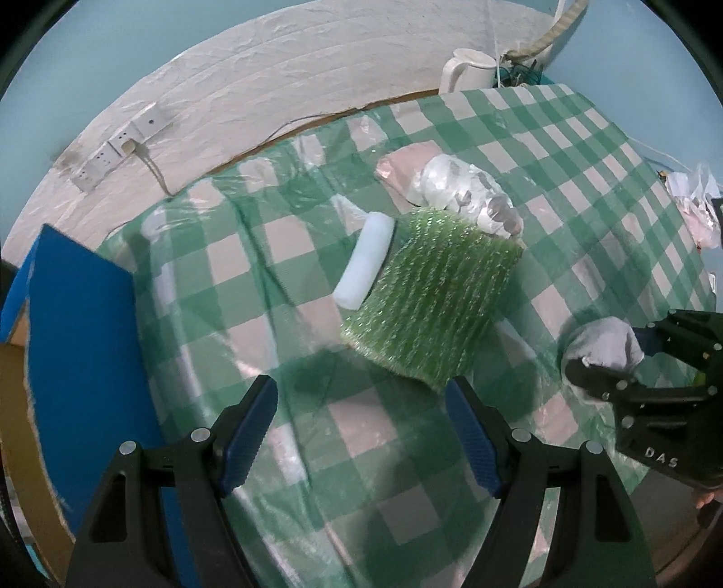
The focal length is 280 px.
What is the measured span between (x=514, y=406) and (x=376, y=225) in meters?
0.152

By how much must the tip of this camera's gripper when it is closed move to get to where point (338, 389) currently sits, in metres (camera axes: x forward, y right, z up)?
(0.029, -0.013, -0.015)

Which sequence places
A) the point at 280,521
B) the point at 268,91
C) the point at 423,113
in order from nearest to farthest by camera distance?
1. the point at 280,521
2. the point at 423,113
3. the point at 268,91

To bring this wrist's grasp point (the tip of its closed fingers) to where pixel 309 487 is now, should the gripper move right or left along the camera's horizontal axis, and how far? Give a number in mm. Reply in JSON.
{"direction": "left", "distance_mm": 29}

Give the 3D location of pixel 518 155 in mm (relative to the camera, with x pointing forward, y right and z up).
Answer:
(211, 156, 146)

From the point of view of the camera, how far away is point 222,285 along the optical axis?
17.4cm

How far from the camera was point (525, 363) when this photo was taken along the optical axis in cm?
16.1

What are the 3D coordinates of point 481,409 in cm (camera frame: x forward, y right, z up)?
(8.5, 4.2, -3.6)

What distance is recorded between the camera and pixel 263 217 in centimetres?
19.1

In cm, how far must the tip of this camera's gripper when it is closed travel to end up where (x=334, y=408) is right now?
3.8

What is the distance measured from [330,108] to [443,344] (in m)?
0.784

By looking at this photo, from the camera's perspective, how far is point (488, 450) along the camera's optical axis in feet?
0.221

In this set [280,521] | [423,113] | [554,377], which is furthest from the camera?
[423,113]

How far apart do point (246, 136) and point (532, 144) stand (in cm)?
71.2

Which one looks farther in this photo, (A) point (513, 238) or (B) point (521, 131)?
(B) point (521, 131)

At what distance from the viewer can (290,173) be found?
0.198 metres

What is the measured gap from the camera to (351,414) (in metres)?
0.154

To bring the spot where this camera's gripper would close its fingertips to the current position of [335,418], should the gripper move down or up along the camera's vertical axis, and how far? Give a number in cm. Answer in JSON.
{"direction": "down", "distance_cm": 3.1}

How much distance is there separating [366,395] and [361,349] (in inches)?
1.10

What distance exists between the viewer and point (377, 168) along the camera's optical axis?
19.3 centimetres

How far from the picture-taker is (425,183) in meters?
0.166

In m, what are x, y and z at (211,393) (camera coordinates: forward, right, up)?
(0.147, -0.091, -0.054)

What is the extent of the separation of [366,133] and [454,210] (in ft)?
0.360

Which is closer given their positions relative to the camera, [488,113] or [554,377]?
[554,377]

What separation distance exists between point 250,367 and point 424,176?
0.164 meters

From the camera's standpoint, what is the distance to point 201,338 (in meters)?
0.158

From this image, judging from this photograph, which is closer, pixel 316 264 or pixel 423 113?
pixel 316 264
